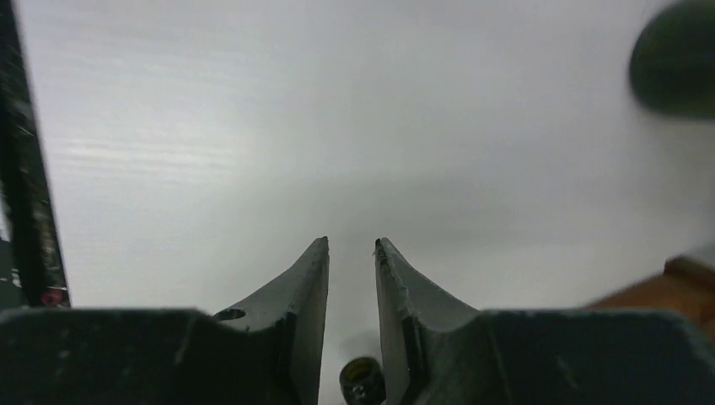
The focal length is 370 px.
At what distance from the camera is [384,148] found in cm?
21.1

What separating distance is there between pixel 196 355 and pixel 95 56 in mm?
192

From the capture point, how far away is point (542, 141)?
0.751ft

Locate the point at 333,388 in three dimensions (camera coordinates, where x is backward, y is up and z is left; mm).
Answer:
(-257, -131, 16)

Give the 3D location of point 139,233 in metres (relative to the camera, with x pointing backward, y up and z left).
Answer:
(-0.199, -0.016, 0.119)

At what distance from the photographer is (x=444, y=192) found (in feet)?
0.744

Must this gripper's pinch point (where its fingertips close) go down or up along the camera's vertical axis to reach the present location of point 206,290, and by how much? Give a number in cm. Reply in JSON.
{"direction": "down", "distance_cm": 3.5}

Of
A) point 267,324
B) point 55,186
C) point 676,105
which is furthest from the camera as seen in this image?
point 676,105

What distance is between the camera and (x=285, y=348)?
0.062 m

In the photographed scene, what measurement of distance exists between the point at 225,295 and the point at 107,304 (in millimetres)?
65

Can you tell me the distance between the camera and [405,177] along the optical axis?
219mm

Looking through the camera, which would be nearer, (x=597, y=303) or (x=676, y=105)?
(x=676, y=105)

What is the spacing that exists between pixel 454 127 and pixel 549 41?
73 millimetres

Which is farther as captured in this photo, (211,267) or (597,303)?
(597,303)

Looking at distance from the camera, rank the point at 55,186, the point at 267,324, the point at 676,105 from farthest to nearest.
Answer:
the point at 676,105, the point at 55,186, the point at 267,324

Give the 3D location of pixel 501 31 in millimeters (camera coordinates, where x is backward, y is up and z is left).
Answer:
(-203, 97, -82)

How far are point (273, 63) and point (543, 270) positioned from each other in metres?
0.226

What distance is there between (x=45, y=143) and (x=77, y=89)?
3.2 centimetres

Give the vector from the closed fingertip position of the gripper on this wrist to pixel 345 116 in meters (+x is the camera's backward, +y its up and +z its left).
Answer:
(-0.051, 0.065, 0.004)

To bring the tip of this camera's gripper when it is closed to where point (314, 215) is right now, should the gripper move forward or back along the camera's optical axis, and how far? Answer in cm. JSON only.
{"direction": "forward", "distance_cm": 6.6}

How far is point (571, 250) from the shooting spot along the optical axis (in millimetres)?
260

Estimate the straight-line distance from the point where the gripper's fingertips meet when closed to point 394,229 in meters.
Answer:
0.082

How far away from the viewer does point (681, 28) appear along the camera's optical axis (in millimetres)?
197

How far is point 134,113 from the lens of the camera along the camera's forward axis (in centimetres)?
18.1

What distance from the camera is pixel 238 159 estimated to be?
197 mm

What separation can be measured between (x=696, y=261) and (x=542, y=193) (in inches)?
5.70

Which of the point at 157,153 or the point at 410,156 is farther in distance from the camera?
the point at 410,156
